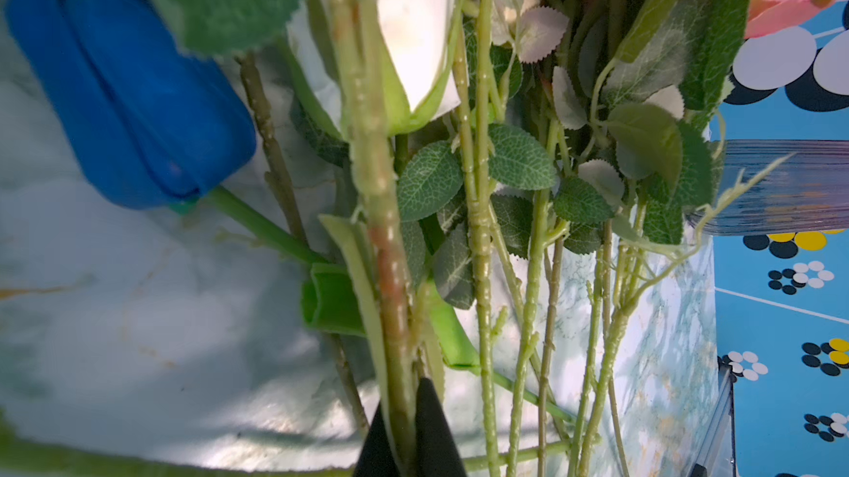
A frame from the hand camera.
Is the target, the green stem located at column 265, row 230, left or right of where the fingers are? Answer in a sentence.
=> Horizontally, the green stem located at column 265, row 230 is offset from the gripper to the left.
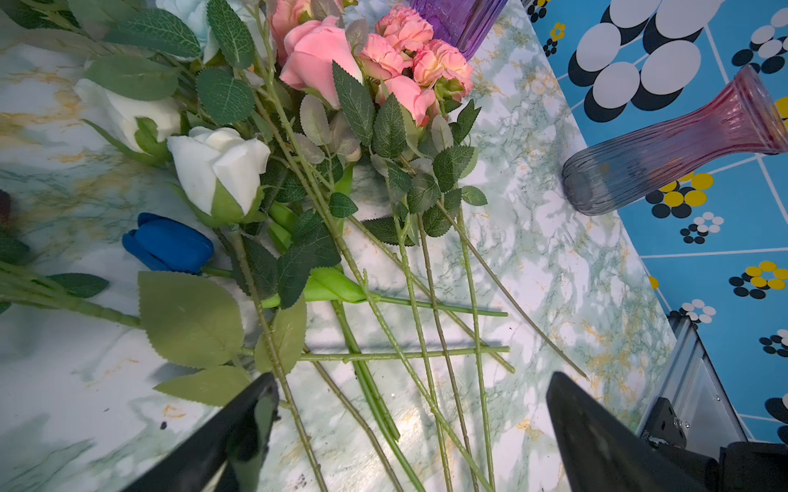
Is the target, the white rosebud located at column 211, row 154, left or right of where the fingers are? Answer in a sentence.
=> Horizontally, the white rosebud located at column 211, row 154 is offset from the gripper to the left.
